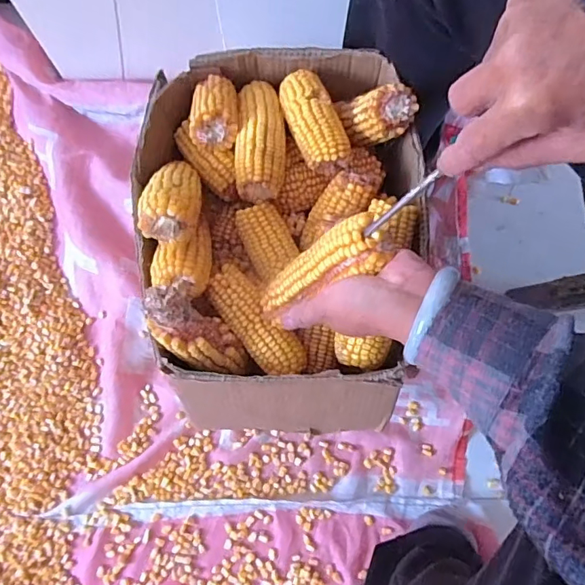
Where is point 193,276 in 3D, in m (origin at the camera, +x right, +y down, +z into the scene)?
(-0.085, -0.014, 0.419)

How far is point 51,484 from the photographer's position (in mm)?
620

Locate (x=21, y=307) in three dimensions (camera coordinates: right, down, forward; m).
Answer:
(-0.371, 0.020, 0.666)

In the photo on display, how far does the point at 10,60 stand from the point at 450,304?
0.741 m

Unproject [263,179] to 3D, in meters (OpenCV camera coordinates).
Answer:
(-0.027, -0.106, 0.455)

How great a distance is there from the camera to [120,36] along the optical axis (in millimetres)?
656

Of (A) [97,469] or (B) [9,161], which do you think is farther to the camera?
(B) [9,161]

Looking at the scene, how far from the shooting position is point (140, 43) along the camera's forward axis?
2.197 ft

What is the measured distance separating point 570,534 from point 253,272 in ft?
1.151

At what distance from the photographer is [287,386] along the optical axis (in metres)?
0.407

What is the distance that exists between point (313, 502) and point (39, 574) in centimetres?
34.4

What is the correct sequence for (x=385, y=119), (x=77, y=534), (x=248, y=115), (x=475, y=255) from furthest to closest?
(x=475, y=255)
(x=77, y=534)
(x=248, y=115)
(x=385, y=119)

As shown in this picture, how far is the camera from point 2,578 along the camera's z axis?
584 mm

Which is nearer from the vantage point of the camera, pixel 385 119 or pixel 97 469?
pixel 385 119

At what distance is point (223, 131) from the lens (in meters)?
0.478

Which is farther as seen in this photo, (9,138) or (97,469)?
(9,138)

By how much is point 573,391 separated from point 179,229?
0.969 feet

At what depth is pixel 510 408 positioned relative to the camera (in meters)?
0.284

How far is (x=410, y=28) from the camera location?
1.379 feet

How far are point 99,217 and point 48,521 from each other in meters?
0.403

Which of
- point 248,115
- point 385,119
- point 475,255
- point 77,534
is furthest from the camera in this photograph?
point 475,255

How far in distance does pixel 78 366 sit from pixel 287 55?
47.3cm

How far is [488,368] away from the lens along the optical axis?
0.287 metres
